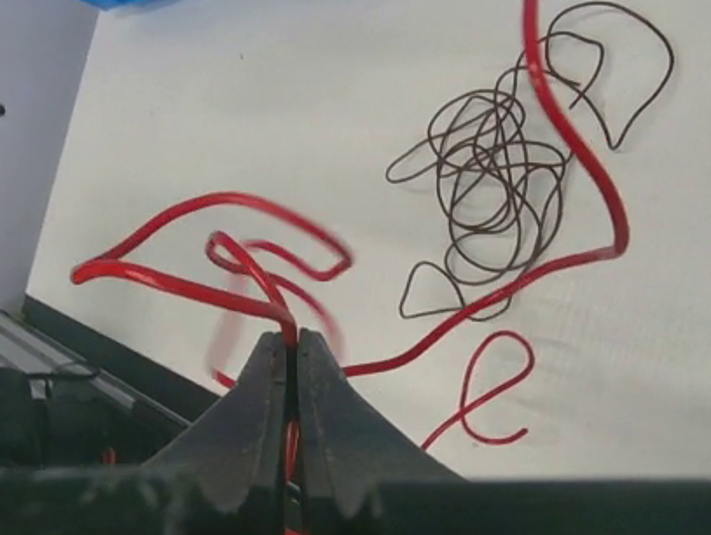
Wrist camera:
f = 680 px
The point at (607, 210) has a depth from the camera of 0.35 meters.
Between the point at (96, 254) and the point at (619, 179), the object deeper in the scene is the point at (96, 254).
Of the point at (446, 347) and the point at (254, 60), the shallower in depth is the point at (446, 347).
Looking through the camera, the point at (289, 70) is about 0.53 meters away.
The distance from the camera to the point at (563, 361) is 0.35 meters.
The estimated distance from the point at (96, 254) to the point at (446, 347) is 0.42 meters.
